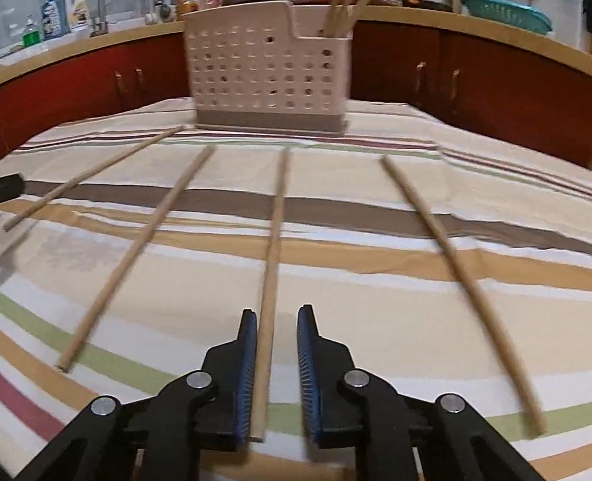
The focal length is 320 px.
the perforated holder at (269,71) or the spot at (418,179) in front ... the spot at (418,179)
